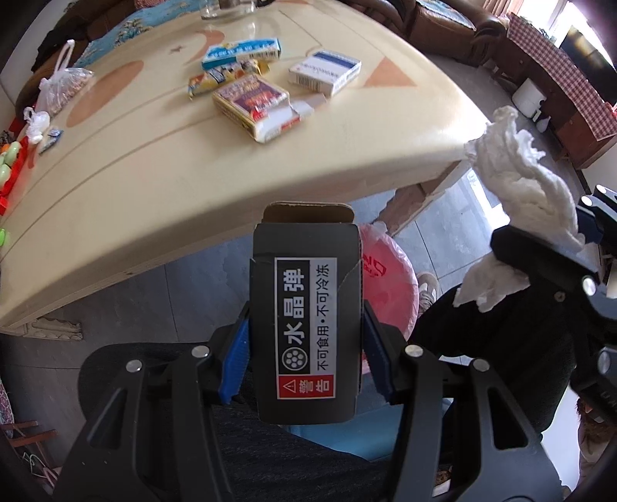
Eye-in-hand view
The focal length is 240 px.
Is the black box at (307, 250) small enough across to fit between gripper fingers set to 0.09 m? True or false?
True.
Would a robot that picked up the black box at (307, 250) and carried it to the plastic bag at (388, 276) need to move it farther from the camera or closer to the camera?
Farther.
